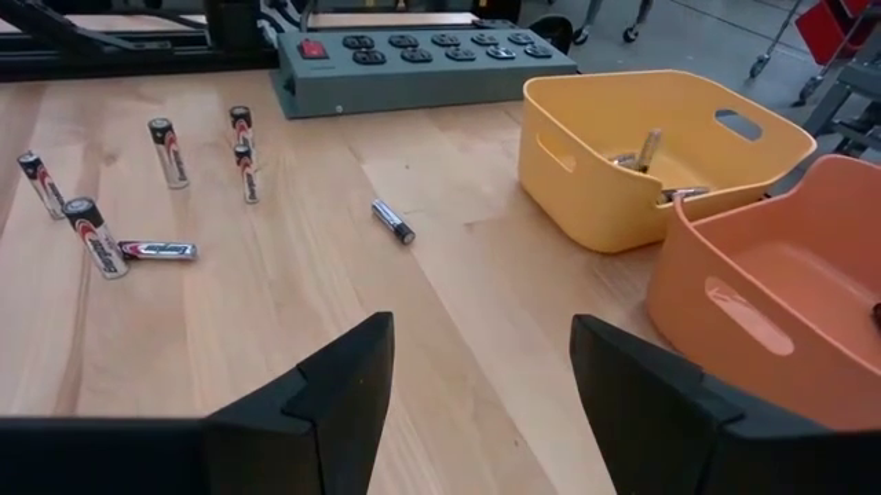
- Estimate the distance from the fingertips to the orange bin @ (796, 362).
1. 0.168 metres
2. 0.082 metres
3. 0.020 metres
4. 0.040 metres
- 1. 0.168 metres
- can u tell if the copper-and-black battery @ (160, 125) is left or right of gripper
1. left
2. right
- 1. left
- How far do I need to slide sideways to line up with the smooth yellow bin @ (592, 114)?
1. left by 0.120 metres
2. right by 0.120 metres
- 2. right by 0.120 metres
- Depth reading at the smooth yellow bin @ (592, 114)?
1. 0.392 metres
2. 0.747 metres
- 1. 0.392 metres
- How far ahead, along the approach direction, is the copper-and-black battery @ (160, 125) from the gripper fingers?
1. 0.531 metres
2. 0.328 metres
3. 0.202 metres
4. 0.861 metres
- 3. 0.202 metres
